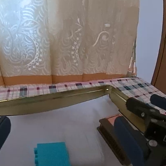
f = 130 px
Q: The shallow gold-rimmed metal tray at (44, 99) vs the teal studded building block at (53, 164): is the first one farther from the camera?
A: yes
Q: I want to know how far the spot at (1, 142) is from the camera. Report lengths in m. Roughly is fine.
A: 0.07
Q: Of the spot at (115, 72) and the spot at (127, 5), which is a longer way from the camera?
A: spot at (115, 72)
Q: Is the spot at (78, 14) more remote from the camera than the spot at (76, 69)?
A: no
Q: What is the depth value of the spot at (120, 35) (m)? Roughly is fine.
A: 0.39
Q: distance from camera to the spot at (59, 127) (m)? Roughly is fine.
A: 0.22
